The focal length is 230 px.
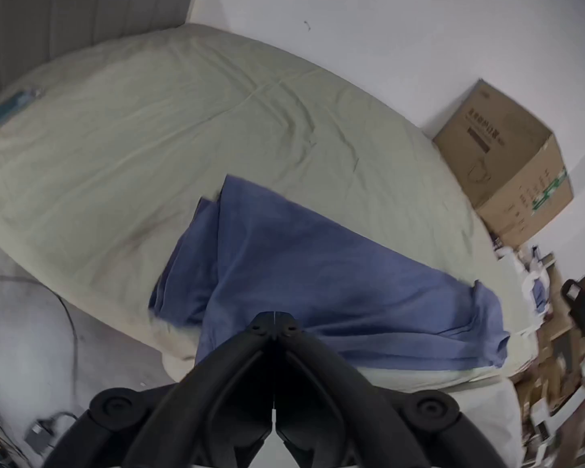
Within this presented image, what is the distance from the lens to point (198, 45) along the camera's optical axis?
0.517 meters

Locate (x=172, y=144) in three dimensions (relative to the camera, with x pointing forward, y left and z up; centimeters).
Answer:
(25.7, 15.7, 11.6)

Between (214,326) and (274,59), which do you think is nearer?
(214,326)

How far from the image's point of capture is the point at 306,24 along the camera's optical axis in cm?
77.1

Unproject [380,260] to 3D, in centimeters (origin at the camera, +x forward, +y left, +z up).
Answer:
(29.0, -11.7, -3.5)

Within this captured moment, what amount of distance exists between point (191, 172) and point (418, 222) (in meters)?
0.430

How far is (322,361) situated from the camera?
6.9 cm

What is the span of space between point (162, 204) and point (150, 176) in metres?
0.043

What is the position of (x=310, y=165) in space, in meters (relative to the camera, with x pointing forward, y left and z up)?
(0.362, -0.031, 0.112)

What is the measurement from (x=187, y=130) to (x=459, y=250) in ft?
2.048

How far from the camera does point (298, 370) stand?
0.071m

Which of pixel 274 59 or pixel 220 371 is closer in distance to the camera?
pixel 220 371

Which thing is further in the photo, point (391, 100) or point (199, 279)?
point (391, 100)

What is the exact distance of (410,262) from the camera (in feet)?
1.041

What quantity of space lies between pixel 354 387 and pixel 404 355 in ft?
0.739

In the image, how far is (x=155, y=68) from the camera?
35.0 cm

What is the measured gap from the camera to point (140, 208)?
7.63 inches

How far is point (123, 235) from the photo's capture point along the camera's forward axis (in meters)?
0.173

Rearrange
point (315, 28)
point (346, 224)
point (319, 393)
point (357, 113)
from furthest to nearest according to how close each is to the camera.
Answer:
point (315, 28), point (357, 113), point (346, 224), point (319, 393)

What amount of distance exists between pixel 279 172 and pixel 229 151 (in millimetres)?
76

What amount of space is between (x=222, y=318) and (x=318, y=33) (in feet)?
3.975

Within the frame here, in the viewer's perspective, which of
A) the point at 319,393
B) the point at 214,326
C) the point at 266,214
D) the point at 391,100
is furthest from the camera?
the point at 391,100

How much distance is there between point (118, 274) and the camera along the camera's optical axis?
0.507 feet
